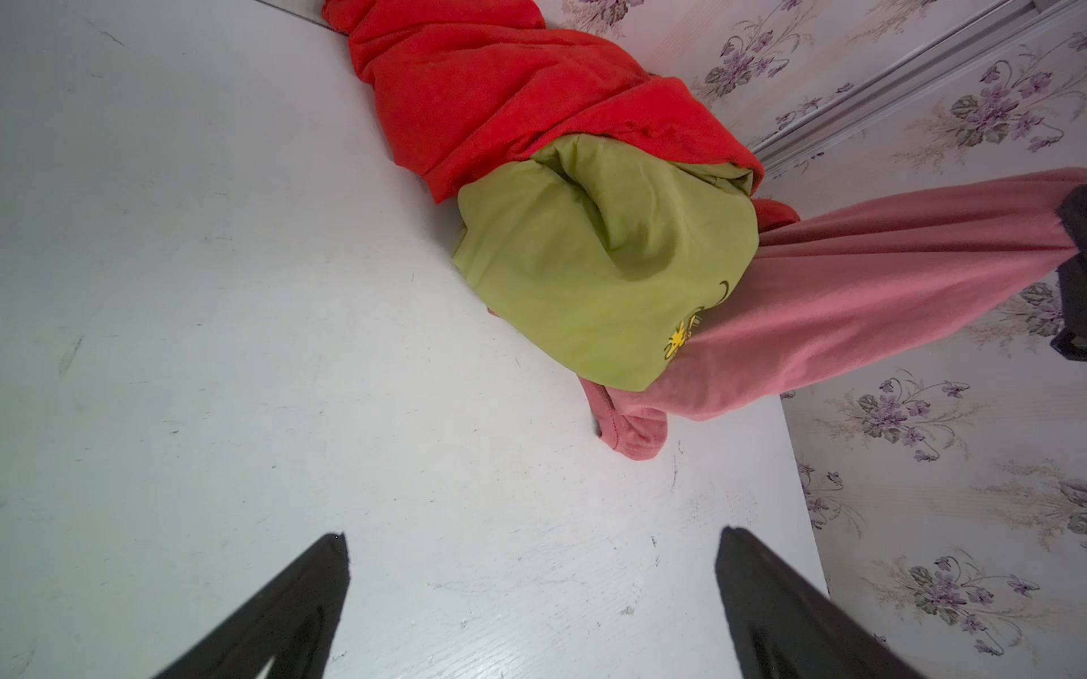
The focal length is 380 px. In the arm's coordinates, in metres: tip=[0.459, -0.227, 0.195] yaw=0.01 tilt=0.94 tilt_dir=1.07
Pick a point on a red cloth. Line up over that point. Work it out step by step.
Red cloth: pixel (484, 83)
Spot straight below the gripper: (369, 504)
Gap right in the image ≈ 0.026 m
Gap up in the image ≈ 0.253 m
Image right, in the arm's axes = (cos(yaw), sin(yaw)) = (cos(0.01), sin(0.01)) = (1.000, 0.010)
Image up, in the arm's axes = (-sin(yaw), cos(yaw)) = (-0.010, 1.000)
Move = gap right × image right + gap up × image up = 0.026 × (1.000, 0.010) + 0.253 × (-0.010, 1.000) = (0.023, 0.253) m
Goal = tip + move = (0.459, -0.227) + (0.023, 0.253) = (0.482, 0.026) m
Distance to move = √(0.023² + 0.253²) = 0.254 m
Lined up to begin with (within 0.02 m)? 0.254 ≥ 0.02, so no
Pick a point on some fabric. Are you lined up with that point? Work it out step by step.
Fabric: pixel (869, 279)
Spot straight below the gripper: (369, 504)
Gap right in the image ≈ 0.268 m
Gap up in the image ≈ 0.132 m
Image right, in the arm's axes = (cos(yaw), sin(yaw)) = (cos(0.01), sin(0.01)) = (1.000, 0.010)
Image up, in the arm's axes = (-sin(yaw), cos(yaw)) = (-0.010, 1.000)
Move = gap right × image right + gap up × image up = 0.268 × (1.000, 0.010) + 0.132 × (-0.010, 1.000) = (0.267, 0.135) m
Goal = tip + move = (0.459, -0.227) + (0.267, 0.135) = (0.726, -0.092) m
Distance to move = √(0.267² + 0.135²) = 0.299 m
Lined up (within 0.02 m)? 0.299 ≥ 0.02, so no
